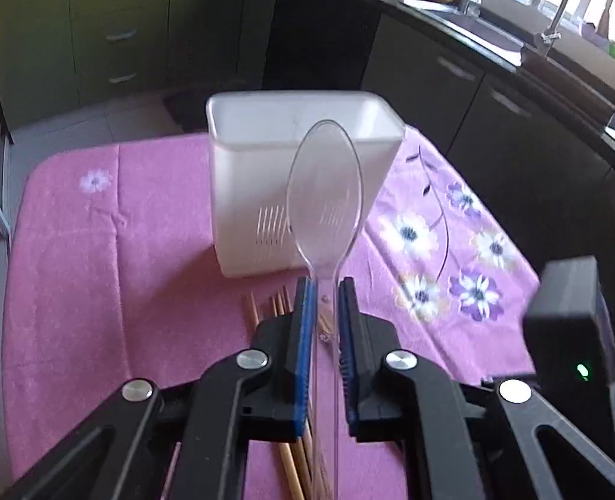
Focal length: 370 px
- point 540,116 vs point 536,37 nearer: point 540,116
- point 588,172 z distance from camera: 65.8 cm
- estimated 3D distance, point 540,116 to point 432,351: 70.7 cm
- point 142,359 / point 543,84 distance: 97.4 cm
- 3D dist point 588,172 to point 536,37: 55.8 cm
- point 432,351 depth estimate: 32.8 cm
